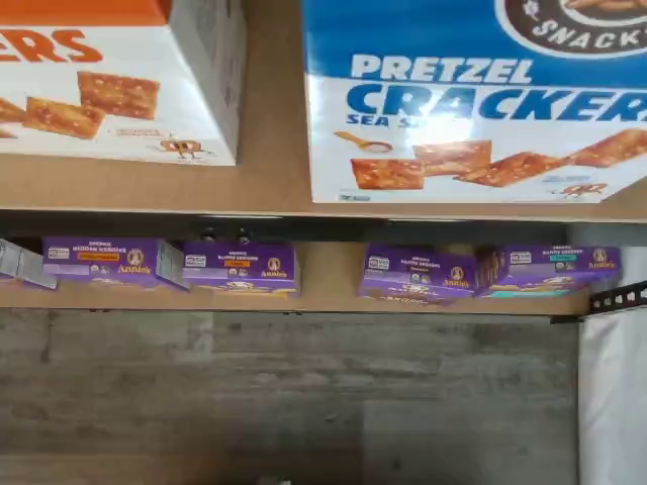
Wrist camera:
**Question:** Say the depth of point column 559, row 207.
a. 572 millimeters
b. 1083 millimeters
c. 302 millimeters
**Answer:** c

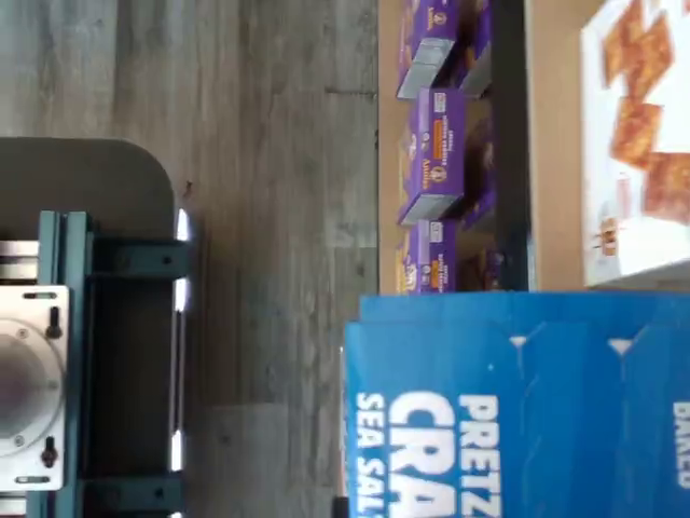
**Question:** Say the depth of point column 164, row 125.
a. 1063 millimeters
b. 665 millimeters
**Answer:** a

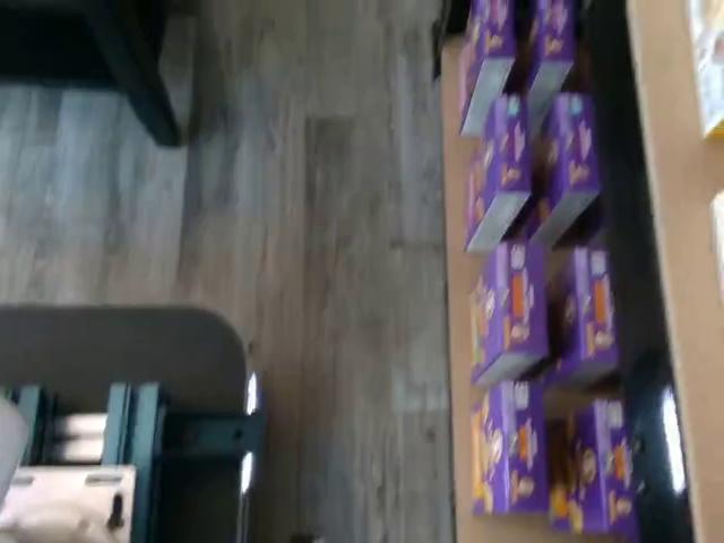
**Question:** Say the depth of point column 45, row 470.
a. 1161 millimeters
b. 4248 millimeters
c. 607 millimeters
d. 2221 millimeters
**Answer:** c

